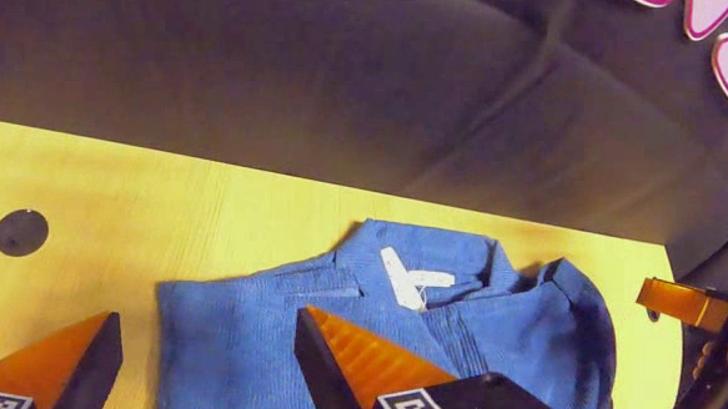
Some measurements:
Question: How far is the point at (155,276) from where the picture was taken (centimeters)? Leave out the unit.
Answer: 28.5

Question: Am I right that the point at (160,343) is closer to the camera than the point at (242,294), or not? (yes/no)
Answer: Yes

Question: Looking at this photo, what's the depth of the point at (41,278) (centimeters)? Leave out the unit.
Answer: 23.8

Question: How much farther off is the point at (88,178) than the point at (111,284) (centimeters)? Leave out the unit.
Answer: 4.1

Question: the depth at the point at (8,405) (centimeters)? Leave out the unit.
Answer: 5.0

